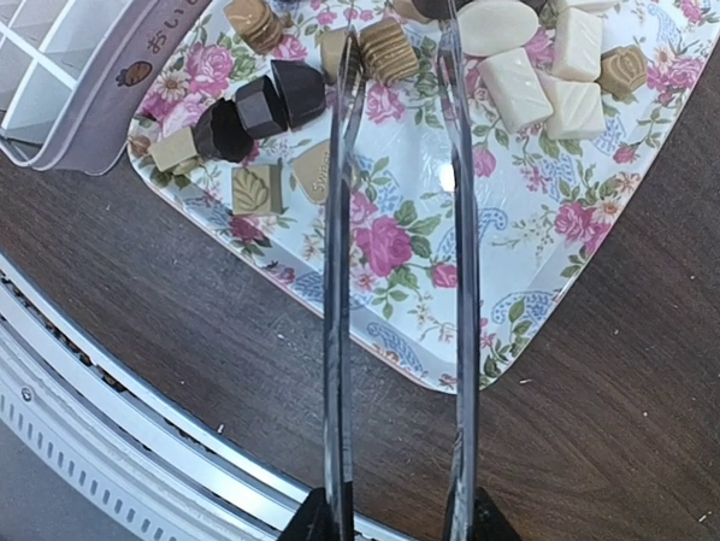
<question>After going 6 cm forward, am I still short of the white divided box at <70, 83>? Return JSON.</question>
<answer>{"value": true}</answer>
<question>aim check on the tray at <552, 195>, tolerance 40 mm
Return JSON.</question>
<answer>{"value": false}</answer>
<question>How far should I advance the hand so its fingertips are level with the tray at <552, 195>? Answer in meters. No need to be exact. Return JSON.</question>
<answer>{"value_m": 0.12}</answer>
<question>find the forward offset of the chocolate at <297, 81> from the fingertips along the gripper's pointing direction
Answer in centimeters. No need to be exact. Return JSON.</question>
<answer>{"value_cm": 10}</answer>
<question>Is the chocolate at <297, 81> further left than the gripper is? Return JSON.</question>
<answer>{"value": true}</answer>
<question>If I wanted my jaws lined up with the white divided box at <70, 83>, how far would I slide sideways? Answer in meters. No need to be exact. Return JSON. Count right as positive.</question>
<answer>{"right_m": -0.14}</answer>
